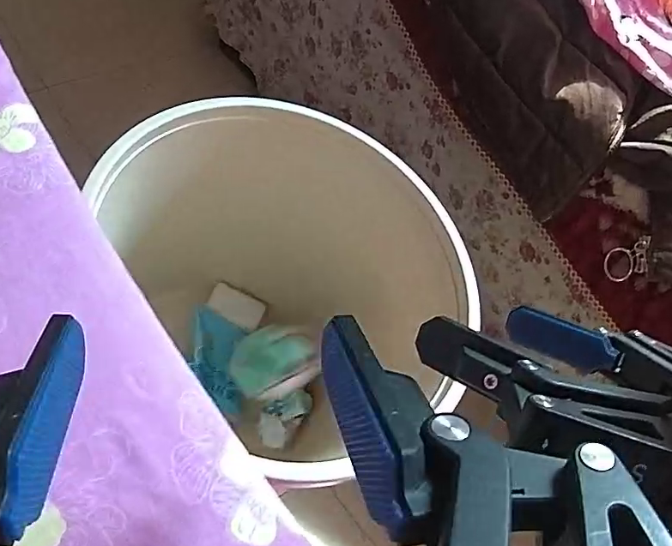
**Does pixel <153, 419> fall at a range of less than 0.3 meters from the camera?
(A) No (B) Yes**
(B)

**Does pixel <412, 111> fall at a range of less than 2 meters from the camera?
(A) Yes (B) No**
(A)

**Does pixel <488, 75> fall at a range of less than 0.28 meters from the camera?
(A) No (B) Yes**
(A)

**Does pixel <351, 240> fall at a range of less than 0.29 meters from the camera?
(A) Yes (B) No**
(B)

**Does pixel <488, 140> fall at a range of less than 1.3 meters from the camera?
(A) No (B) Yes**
(B)

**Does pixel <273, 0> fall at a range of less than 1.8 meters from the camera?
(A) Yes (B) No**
(A)

